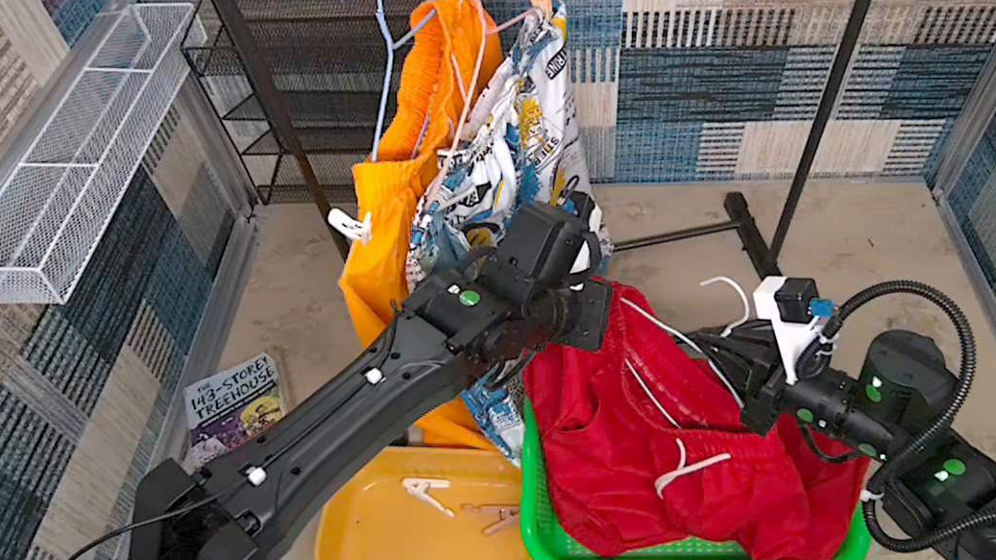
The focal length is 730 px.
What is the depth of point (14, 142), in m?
0.741
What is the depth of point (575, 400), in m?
0.807
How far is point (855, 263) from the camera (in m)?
1.126
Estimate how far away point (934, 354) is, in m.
0.575
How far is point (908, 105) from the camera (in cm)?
115.8
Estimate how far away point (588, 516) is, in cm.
83.2
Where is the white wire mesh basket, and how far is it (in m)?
(37, 235), 0.721 m
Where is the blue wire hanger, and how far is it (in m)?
(393, 45), 0.654 m
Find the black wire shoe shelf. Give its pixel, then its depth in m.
(310, 36), 1.043 m
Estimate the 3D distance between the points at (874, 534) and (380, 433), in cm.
39.7
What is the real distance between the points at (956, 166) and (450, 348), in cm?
103.1
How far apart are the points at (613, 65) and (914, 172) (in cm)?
58.0
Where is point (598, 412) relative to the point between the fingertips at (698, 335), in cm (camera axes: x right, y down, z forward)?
-9.6, 9.3, 7.8
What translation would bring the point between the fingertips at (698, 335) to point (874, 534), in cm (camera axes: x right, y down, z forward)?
11.5, 14.4, -14.4
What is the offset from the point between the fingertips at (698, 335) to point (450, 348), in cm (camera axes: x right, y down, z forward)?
-21.5, -1.3, -20.6
